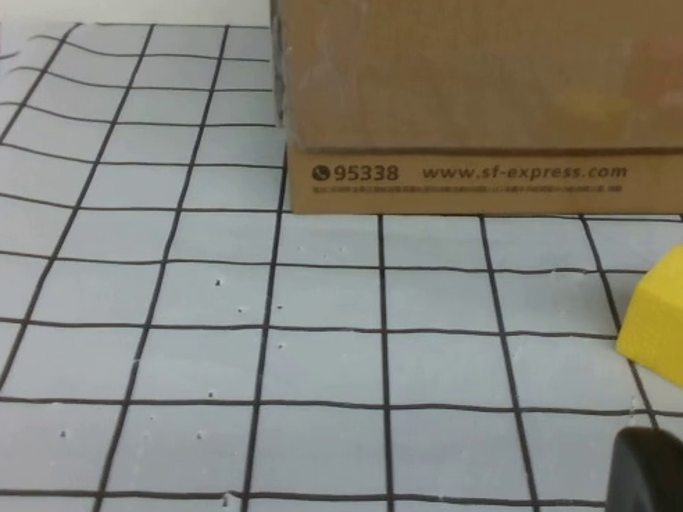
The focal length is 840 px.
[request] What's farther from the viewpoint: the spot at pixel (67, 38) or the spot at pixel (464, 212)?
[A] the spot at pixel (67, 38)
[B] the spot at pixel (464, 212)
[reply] [A]
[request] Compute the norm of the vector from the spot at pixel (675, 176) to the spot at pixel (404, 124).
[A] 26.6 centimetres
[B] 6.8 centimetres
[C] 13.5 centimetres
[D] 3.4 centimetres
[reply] [C]
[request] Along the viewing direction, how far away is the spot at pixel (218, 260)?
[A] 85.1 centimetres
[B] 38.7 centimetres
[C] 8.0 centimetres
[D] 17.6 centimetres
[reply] [B]
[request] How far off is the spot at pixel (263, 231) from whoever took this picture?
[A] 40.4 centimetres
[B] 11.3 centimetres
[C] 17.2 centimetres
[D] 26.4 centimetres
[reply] [A]
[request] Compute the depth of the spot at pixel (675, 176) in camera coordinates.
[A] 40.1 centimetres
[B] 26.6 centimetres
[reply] [A]
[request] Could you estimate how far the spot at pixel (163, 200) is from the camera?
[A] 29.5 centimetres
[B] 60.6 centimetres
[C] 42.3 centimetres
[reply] [C]
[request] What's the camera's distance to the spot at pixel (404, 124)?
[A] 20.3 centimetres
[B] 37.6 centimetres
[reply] [B]
